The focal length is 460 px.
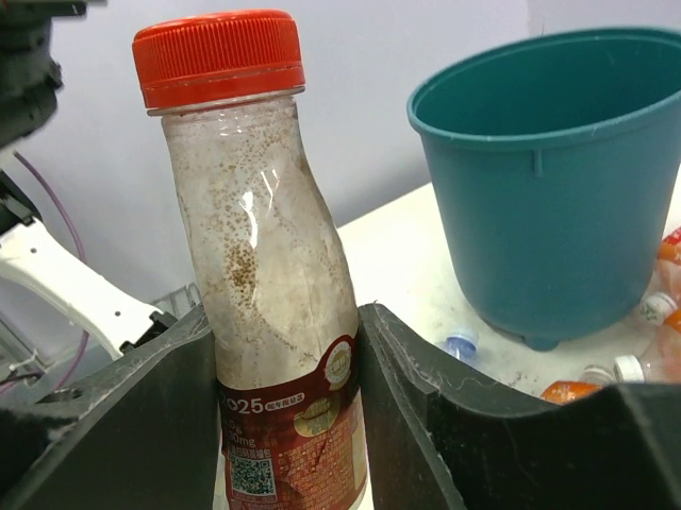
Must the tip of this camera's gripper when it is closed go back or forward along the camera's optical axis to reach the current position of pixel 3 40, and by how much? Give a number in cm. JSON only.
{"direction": "forward", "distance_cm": 10.0}

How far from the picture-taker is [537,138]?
350 mm

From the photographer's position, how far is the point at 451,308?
2.014ft

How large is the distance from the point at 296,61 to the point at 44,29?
240 mm

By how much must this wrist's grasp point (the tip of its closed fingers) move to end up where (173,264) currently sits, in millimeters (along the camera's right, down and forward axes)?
(-273, -2, 630)

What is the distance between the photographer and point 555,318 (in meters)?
0.49

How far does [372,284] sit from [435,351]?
1.944ft

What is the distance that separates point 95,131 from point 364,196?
47.2 cm

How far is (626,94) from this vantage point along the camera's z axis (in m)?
0.49

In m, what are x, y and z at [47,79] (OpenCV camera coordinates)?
(-0.205, -0.124, 0.305)

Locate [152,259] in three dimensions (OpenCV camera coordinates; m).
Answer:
(-0.319, 0.008, 0.759)

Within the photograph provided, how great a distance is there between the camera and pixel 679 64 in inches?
16.67

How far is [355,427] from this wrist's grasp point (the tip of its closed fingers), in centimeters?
4.1

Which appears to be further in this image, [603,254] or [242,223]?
[603,254]

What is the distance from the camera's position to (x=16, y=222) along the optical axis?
48.4 centimetres

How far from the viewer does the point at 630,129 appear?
342 millimetres

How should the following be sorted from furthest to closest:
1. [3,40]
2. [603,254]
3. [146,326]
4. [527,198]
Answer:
1. [146,326]
2. [603,254]
3. [527,198]
4. [3,40]

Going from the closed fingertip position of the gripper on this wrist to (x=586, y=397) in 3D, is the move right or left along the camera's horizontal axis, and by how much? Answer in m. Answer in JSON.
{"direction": "right", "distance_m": 0.036}

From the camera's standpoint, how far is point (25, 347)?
0.70 m

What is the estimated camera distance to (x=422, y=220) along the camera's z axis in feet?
2.59

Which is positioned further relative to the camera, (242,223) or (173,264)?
(173,264)

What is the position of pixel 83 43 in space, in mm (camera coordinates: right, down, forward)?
(-338, -279, 576)

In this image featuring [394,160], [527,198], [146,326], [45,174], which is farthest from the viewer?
[394,160]

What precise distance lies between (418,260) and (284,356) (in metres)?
0.61

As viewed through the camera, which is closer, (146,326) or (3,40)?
(3,40)

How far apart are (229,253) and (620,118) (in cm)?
33.6

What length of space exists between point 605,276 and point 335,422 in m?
0.41
